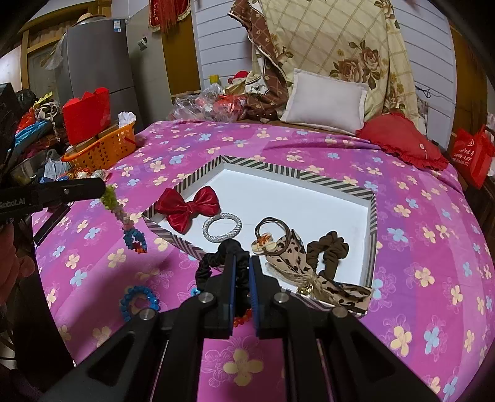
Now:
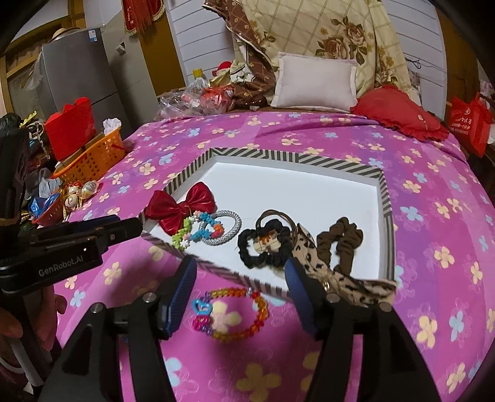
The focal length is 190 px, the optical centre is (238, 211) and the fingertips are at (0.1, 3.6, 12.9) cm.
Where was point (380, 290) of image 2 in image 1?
[357, 294]
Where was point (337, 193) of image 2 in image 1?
[331, 209]
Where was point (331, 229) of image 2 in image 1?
[321, 240]
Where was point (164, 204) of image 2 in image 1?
[173, 201]
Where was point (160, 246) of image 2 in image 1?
[166, 238]
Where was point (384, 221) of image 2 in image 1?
[369, 239]
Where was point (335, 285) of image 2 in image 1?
[318, 287]
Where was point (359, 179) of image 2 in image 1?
[353, 199]
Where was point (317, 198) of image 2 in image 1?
[312, 211]
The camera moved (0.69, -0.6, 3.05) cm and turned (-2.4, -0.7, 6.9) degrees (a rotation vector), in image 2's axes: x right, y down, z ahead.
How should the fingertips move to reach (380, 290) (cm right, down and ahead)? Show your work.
In image 1: (357, 294)
Lens distortion: too large to triangulate
Depth ≈ 11.0 cm
Right of the camera ≈ 11.3 cm
Down from the camera ≈ 6.3 cm
From the fingertips = (right, down, depth) - fingertips = (11.3, 6.3, 11.0) - (0.1, 3.6, 12.9) = (11.2, 2.7, -1.9) cm
Is that point where the fingertips would close? no
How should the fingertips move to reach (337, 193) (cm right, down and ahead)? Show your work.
In image 1: (331, 209)
Lens distortion: too large to triangulate
Depth ≈ 25.8 cm
Right of the camera ≈ 15.0 cm
Down from the camera ≈ -2.8 cm
From the fingertips = (right, down, depth) - fingertips = (15.0, -2.8, 25.8) - (0.1, 3.6, 12.9) = (14.9, -6.4, 12.9) cm
Is that point where the fingertips would close? no
